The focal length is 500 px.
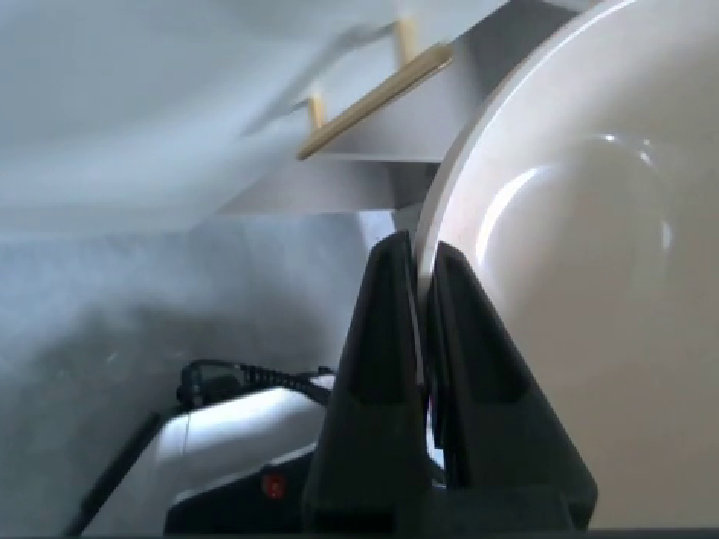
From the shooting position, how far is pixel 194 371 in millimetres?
621

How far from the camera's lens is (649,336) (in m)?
0.185

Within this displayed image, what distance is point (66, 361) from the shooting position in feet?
2.327

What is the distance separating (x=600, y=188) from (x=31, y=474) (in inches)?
31.30

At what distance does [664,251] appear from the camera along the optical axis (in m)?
0.184

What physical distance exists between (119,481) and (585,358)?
525 millimetres

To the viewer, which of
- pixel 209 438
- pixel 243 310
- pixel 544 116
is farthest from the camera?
pixel 243 310

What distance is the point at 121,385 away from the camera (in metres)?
0.748

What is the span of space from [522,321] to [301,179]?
0.573m

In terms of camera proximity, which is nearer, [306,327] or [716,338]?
[716,338]

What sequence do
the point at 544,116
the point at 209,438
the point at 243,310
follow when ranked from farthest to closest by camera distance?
the point at 243,310 → the point at 209,438 → the point at 544,116

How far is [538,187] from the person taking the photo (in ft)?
0.566

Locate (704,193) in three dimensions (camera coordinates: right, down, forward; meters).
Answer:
(0.127, -0.028, 0.176)

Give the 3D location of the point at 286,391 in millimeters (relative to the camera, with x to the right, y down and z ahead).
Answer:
(-92, 155, 634)

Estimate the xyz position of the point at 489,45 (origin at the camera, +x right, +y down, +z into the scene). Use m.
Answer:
(0.160, -0.275, 0.607)

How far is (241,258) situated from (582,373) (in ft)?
2.438

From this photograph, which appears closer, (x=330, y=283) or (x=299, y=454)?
(x=299, y=454)

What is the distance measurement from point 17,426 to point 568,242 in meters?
0.760

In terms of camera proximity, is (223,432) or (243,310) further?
(243,310)

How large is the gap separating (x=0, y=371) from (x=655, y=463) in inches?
30.08

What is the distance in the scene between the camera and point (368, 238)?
101.9 cm

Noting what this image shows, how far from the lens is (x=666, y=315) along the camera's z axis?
0.605 feet

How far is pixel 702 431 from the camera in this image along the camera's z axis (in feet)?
0.563
